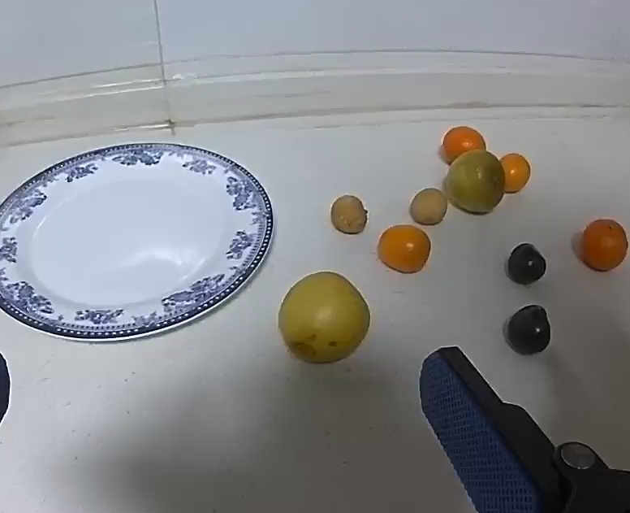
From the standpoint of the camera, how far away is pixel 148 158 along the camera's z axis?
1.337 ft

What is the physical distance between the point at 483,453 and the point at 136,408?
209 millimetres

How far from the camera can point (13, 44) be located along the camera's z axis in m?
0.39

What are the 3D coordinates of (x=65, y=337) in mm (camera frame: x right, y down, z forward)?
(-148, 52, 272)

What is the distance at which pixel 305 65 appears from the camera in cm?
48.0

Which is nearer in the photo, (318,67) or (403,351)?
(403,351)

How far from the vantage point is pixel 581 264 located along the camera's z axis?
1.168 ft

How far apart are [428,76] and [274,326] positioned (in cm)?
34.7

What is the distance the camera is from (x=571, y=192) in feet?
1.41

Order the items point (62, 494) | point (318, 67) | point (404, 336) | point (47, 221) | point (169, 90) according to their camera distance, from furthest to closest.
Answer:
point (318, 67) > point (169, 90) > point (47, 221) > point (404, 336) > point (62, 494)

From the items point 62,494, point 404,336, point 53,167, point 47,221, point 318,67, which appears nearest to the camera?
point 62,494

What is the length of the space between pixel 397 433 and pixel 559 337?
0.14 meters

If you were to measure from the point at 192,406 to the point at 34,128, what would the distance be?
35.5 cm

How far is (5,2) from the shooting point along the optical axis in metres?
0.35

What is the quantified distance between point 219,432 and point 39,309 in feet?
0.45

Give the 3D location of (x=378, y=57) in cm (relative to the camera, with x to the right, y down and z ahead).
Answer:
(7.3, -20.5, 49.4)

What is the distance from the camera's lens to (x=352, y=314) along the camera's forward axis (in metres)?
0.26

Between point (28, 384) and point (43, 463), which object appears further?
point (28, 384)

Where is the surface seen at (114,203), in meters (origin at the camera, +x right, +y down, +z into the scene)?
(-0.158, -0.041, 0.369)

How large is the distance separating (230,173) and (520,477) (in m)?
0.35

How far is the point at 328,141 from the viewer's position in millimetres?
465

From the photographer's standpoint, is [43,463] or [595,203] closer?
[43,463]

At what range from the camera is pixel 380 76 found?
49.5cm
